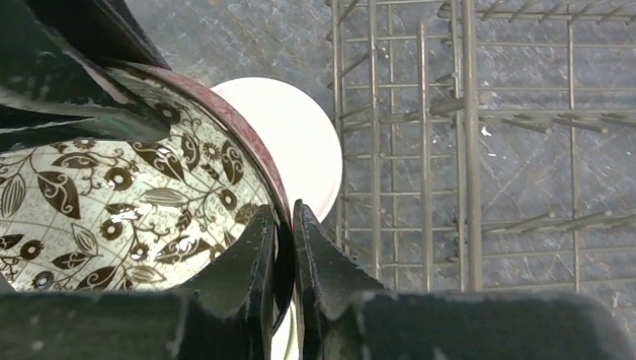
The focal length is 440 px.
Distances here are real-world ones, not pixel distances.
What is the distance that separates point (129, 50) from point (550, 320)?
0.446 feet

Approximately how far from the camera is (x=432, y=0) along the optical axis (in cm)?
40.7

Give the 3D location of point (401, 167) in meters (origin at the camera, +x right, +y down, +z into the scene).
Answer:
(0.076, -0.012, 0.407)

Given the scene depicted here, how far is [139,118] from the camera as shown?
0.436 ft

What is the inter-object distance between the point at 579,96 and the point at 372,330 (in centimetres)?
49.0

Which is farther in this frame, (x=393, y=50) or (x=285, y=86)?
(x=393, y=50)

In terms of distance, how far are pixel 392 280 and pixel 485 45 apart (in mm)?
238

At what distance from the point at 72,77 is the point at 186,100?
3.7 centimetres

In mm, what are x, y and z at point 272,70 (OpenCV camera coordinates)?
(-40, -97, 383)

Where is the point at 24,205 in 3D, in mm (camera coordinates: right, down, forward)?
(-113, 10, 161)

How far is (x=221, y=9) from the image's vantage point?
373 mm

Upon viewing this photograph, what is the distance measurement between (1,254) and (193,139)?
8.3cm

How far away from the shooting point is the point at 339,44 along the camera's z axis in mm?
393

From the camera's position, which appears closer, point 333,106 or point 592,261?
point 333,106

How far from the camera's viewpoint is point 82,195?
174 mm

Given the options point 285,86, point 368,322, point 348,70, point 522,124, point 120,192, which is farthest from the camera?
point 522,124

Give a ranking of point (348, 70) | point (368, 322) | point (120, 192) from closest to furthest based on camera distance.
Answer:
point (368, 322)
point (120, 192)
point (348, 70)

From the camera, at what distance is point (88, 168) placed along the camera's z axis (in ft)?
0.563

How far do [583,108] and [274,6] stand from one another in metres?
0.317

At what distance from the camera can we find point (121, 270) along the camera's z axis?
0.603 ft

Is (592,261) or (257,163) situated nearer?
(257,163)

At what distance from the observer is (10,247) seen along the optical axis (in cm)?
15.8

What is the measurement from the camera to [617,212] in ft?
1.482
